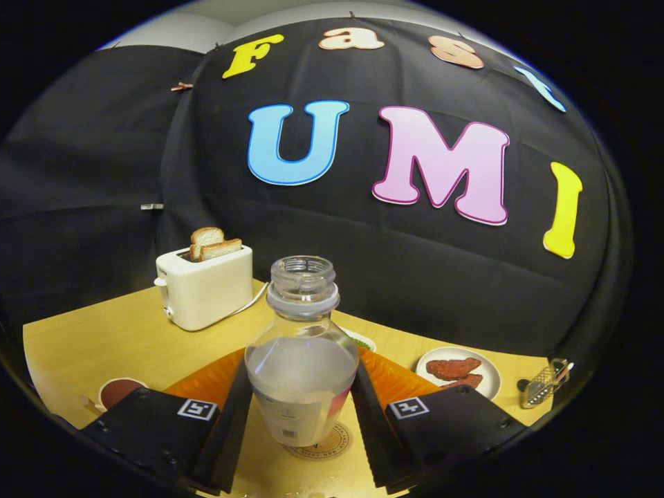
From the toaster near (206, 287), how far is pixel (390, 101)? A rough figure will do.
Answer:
About 66 centimeters
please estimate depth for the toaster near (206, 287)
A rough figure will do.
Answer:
About 38 centimeters
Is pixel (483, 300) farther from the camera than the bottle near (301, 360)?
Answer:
Yes
